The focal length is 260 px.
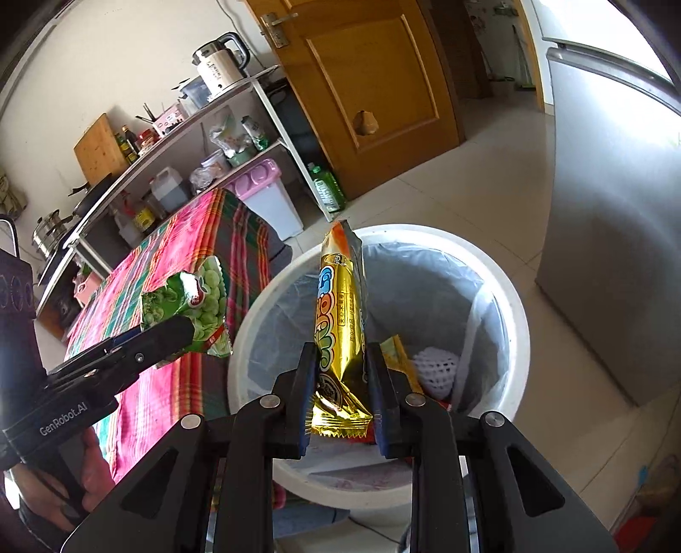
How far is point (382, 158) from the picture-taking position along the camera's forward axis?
3.720ft

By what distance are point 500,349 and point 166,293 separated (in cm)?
24.0

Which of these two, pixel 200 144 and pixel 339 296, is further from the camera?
pixel 200 144

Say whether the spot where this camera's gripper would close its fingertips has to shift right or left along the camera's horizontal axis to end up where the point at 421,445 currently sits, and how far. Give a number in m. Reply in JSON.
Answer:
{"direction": "right", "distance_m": 0.021}

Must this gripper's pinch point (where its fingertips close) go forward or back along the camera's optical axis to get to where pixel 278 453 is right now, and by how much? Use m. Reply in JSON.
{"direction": "back", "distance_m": 0.066}

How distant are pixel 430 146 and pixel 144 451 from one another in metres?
1.486

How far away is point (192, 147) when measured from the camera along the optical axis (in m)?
1.077

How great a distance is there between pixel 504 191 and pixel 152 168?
5.522ft

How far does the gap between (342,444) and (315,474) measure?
8.2 centimetres

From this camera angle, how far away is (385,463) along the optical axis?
19.0cm

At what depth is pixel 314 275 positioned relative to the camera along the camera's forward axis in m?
0.277

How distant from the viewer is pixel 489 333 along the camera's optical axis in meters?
0.185

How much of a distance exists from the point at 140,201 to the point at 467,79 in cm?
271.3

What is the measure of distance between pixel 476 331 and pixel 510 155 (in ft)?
4.490

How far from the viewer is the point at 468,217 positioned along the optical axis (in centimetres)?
87.6

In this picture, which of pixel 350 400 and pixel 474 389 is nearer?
pixel 350 400

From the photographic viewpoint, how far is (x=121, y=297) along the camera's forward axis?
0.367m

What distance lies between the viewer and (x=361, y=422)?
3.91 inches

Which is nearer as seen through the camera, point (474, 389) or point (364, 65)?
point (474, 389)

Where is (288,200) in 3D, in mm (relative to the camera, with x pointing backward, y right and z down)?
(-1064, -214, -365)

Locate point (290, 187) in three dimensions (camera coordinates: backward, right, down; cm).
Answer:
(-137.9, -26.7, -55.6)

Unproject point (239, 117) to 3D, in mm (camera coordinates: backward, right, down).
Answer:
(-1016, -480, -825)

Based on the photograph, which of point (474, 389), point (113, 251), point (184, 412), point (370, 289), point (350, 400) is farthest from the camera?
point (113, 251)

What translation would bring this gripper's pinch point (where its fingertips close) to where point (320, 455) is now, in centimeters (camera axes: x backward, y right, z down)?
(-5.2, -1.6, 10.0)

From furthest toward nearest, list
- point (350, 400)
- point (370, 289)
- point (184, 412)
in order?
point (370, 289)
point (184, 412)
point (350, 400)

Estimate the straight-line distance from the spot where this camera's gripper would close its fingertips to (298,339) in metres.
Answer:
0.164

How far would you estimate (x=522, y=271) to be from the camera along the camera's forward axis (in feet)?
2.105
